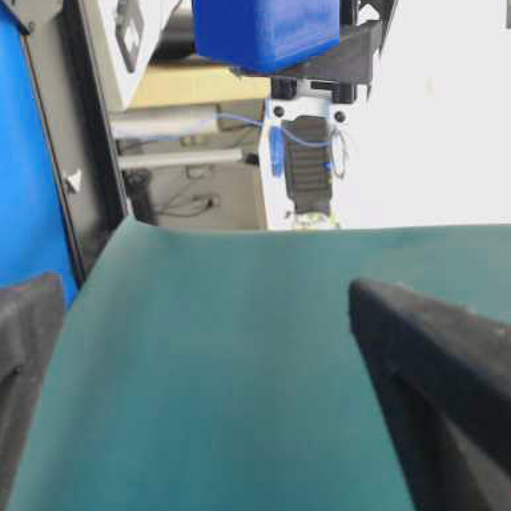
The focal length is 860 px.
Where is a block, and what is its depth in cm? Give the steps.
Location: (266, 0)
Opposite edges: (193, 13), (338, 2)
Size in pixels = √((338 − 193)² + (13 − 2)²) = 145 px
Real size ≈ 5.3 cm
Distance = focal length × real size / size in pixels = 860 × 5.3 / 145 = 31.4 cm
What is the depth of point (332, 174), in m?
2.912
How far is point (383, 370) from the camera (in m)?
0.149
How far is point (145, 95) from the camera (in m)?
3.067
